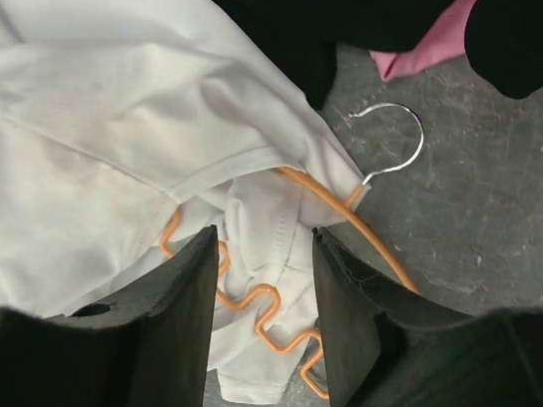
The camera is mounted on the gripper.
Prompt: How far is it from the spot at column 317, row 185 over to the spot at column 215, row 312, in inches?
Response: Looks like 4.7 inches.

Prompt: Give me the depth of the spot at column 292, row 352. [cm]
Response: That's 29.3 centimeters.

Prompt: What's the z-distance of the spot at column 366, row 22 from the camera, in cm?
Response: 24.6 centimeters, roughly.

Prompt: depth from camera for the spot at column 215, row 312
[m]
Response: Somewhere near 0.288 meters.

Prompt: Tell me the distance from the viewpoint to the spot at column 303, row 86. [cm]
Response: 28.3 centimeters from the camera.

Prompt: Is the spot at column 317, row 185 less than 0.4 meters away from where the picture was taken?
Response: yes

